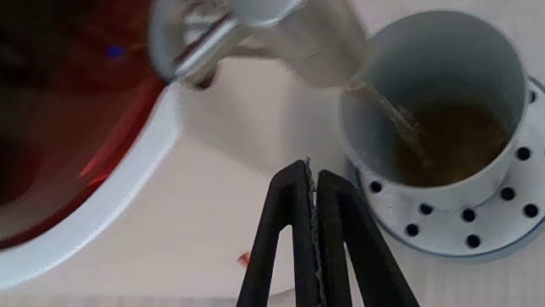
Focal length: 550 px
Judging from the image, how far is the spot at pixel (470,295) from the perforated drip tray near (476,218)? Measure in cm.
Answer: 6.2 centimetres
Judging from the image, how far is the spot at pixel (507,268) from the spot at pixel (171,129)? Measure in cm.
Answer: 25.7 centimetres
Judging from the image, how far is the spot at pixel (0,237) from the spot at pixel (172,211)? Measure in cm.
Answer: 5.9 centimetres
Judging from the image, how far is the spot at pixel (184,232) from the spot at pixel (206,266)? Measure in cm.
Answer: 4.9 centimetres
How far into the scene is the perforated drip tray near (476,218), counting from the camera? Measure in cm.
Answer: 31.6 centimetres
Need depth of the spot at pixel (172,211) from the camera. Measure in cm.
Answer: 20.1 centimetres
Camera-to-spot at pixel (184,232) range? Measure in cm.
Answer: 21.9 centimetres
